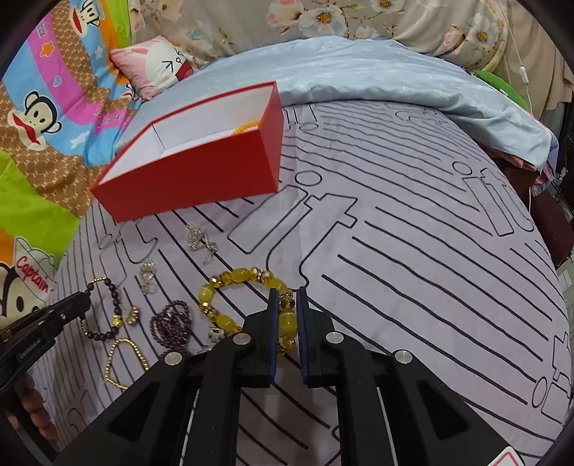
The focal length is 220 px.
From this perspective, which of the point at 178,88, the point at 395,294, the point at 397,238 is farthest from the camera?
the point at 178,88

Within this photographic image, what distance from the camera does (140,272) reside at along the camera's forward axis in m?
0.18

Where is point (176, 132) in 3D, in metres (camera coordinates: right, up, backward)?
(-0.194, 0.189, -0.317)

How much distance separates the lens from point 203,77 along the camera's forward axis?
60.5 centimetres

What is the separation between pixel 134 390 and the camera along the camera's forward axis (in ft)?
0.14

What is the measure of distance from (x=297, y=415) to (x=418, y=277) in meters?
0.12

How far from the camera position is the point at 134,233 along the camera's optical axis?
0.22 meters

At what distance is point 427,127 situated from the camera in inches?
9.57

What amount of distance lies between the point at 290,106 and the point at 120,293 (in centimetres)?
37.1

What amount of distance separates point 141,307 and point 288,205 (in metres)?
0.16

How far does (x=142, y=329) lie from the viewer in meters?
0.15

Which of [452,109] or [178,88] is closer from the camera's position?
[452,109]

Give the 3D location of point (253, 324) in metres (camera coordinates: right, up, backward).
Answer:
(-0.014, -0.034, -0.086)

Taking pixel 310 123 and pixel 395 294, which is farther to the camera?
pixel 310 123

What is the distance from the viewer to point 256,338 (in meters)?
0.08

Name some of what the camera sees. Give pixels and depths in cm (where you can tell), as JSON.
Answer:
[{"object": "yellow bead bracelet", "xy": [229, 277]}, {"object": "grey striped bedsheet", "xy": [412, 251], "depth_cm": 14.5}]

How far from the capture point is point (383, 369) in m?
0.06

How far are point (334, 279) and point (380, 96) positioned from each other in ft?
1.12
